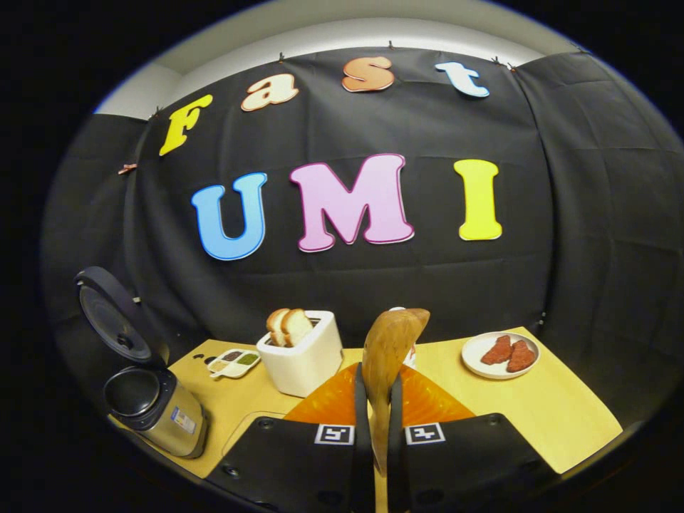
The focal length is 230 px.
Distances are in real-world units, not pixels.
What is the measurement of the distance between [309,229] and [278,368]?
1.554 ft

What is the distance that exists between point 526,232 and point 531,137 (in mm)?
490

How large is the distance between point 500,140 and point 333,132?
628mm

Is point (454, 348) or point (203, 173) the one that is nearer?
point (454, 348)

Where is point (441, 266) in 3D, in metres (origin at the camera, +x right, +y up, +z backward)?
(0.319, -0.037, -0.689)

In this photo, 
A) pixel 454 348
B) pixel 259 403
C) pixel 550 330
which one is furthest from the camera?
pixel 550 330

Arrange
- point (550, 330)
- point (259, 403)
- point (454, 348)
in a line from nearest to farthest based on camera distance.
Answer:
point (259, 403) → point (454, 348) → point (550, 330)

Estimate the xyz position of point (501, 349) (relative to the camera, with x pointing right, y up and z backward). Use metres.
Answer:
(0.400, -0.274, -0.436)

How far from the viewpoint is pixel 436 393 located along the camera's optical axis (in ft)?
0.29

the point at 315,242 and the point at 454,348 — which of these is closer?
the point at 454,348

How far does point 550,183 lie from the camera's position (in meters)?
0.60

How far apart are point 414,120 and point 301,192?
0.49 meters

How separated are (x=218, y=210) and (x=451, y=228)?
81.6 cm

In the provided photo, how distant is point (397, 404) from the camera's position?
83mm

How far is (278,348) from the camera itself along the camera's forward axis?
0.42 metres

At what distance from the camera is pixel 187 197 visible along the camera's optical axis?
74.8 centimetres

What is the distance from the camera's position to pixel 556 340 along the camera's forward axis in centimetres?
56.8

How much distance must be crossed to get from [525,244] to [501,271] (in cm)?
16.2

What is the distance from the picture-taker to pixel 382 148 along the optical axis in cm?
67.0

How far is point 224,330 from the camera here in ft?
2.51

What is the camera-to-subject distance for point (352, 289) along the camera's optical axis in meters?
0.73

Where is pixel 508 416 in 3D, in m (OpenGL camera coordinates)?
(0.286, -0.336, -0.232)

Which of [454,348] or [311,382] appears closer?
[311,382]
